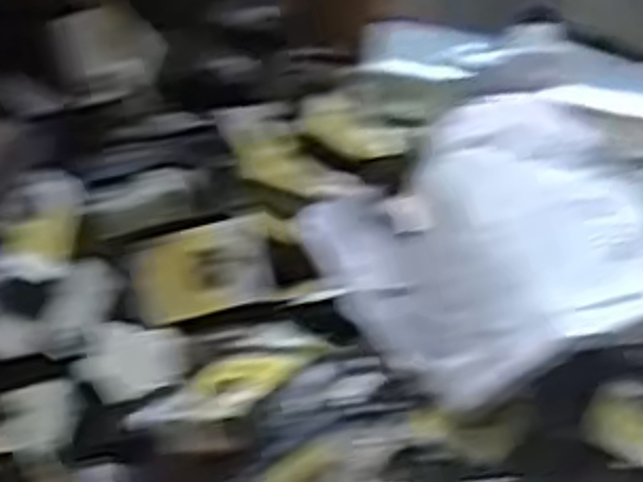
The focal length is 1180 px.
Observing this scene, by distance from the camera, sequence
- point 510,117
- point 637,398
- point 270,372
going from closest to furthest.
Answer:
1. point 270,372
2. point 637,398
3. point 510,117

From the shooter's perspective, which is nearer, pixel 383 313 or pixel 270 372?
pixel 270 372

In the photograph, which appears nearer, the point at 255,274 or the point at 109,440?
the point at 109,440

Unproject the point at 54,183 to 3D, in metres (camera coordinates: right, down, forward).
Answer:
(-0.134, -0.029, 0.580)

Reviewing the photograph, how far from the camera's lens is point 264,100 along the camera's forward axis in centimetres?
81.4

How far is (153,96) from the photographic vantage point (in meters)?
0.665

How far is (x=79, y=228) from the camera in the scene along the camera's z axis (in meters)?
0.572

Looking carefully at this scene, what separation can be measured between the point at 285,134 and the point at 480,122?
5.37 inches

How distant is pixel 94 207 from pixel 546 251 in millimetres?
222

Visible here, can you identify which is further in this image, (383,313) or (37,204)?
(383,313)

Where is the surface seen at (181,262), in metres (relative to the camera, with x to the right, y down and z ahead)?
(-0.072, 0.011, 0.604)

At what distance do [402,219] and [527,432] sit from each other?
155mm

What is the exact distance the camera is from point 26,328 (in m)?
0.532

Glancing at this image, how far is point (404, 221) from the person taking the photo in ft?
2.244

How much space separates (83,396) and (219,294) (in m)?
0.100

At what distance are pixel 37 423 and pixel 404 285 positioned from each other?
0.700 ft

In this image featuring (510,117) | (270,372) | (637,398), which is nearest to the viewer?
(270,372)

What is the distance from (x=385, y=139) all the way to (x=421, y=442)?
0.816 feet

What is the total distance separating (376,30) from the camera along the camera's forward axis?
0.899 metres

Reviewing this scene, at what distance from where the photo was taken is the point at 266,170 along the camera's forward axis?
0.752 meters

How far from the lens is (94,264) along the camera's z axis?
569mm

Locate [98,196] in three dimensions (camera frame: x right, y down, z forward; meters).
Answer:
(-0.114, -0.023, 0.594)

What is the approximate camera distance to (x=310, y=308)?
2.087 feet
